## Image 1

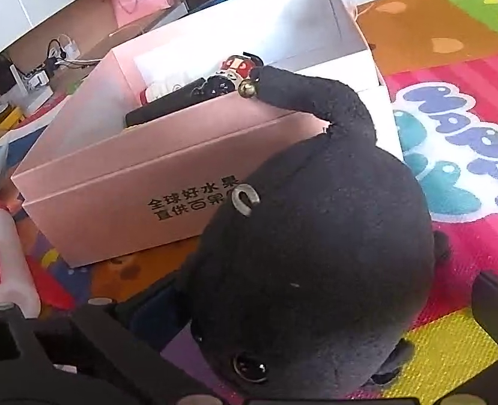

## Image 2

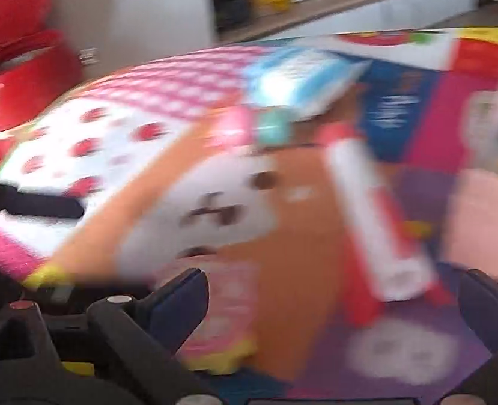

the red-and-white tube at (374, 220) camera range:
232 millimeters.
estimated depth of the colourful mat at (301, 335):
226 millimeters.
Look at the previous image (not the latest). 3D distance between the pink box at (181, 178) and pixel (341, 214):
113 millimeters.
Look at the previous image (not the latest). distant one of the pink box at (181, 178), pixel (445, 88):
Pixel (445, 88).
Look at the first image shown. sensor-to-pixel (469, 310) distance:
140 millimeters.
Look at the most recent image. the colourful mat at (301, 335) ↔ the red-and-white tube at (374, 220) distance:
72 millimeters.
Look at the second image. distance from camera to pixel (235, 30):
1384 millimeters.
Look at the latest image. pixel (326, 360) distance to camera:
212 millimeters.
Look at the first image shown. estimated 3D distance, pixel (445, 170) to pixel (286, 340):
135 millimeters.
